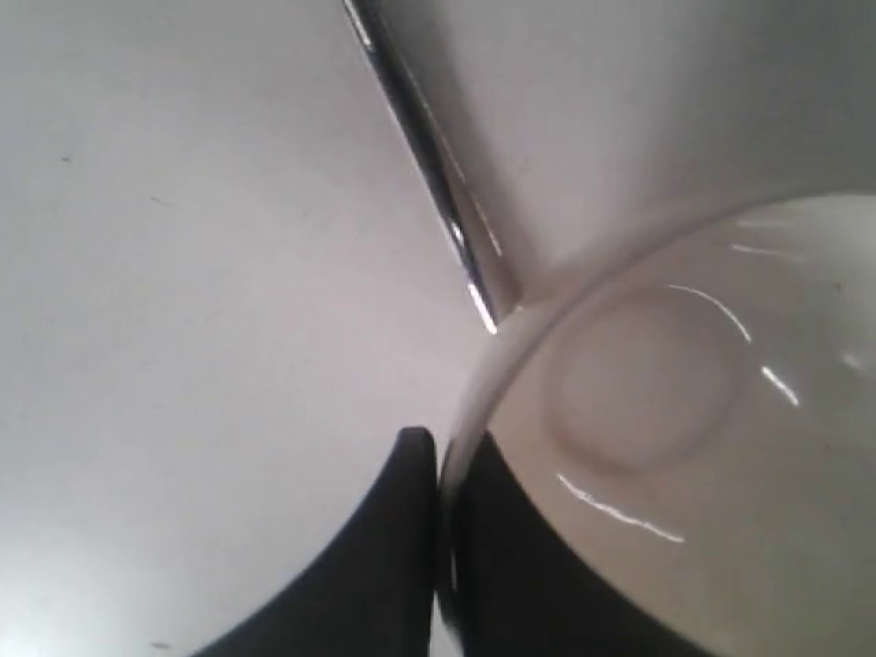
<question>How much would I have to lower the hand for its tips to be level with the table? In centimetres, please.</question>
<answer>The tips are 5.0 cm up.</answer>
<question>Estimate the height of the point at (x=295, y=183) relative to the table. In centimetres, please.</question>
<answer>Its height is 0.0 cm.</answer>
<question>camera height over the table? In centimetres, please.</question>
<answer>It's 15.0 cm up.</answer>
